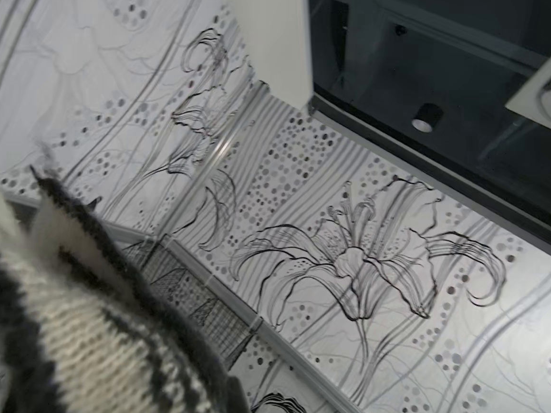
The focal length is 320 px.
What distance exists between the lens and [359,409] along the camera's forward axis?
791 mm

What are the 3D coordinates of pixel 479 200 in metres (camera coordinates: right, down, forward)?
(0.434, -0.012, 0.821)

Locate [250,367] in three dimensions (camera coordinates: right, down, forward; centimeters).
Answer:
(-6.9, 37.9, 81.1)

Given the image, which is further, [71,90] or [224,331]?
[224,331]

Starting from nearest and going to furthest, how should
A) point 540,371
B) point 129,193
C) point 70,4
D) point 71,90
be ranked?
point 70,4 → point 71,90 → point 129,193 → point 540,371

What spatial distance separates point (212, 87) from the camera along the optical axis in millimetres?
755

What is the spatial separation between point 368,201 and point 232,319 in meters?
0.44

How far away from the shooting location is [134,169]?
2.120 feet

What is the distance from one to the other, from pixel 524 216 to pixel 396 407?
471 mm

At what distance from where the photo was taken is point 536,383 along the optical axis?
2.601 feet

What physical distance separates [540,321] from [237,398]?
0.93m

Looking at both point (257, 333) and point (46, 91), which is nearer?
point (46, 91)

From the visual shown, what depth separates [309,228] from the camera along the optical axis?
2.878ft

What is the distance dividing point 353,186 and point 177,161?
1.494 ft

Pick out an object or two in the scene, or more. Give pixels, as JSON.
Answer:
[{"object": "knit", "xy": [93, 343]}]

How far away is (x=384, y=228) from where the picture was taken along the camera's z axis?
0.87 meters

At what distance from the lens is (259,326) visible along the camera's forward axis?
0.83 metres

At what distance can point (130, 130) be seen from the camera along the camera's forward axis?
58.6 cm
